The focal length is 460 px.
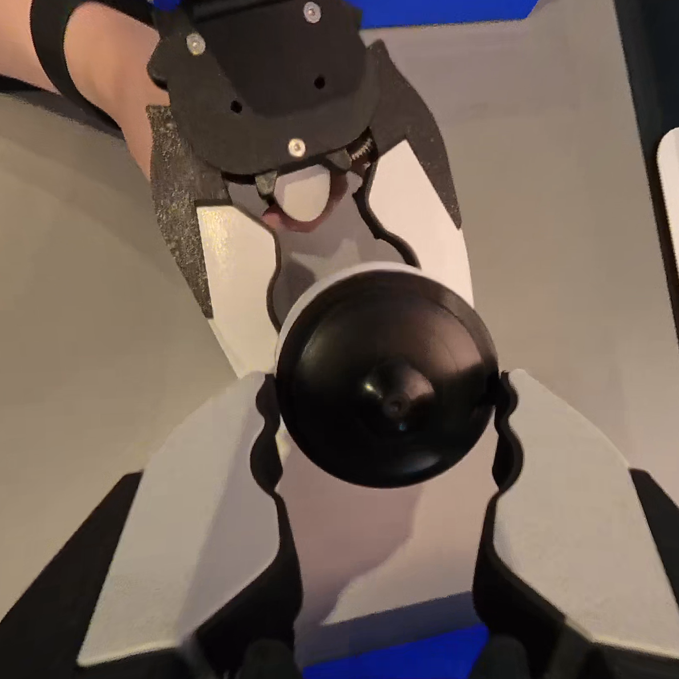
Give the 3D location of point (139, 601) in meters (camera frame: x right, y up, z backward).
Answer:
(-0.028, -0.038, -0.066)

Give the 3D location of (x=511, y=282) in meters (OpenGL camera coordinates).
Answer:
(0.142, 0.043, -0.365)

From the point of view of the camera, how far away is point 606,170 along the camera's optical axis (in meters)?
0.39

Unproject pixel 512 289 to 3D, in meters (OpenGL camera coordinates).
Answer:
(0.143, 0.038, -0.365)

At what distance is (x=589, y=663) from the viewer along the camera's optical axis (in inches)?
2.08

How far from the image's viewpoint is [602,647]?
52mm

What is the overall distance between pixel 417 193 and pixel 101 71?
15.8 centimetres

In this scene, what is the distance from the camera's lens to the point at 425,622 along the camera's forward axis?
31.5cm

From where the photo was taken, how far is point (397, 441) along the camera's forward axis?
0.13 metres

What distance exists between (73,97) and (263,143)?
147mm

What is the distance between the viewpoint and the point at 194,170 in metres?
0.18

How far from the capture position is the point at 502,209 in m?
0.38

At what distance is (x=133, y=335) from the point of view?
0.34 metres

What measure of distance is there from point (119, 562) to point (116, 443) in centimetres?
28.1

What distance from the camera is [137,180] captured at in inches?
14.16
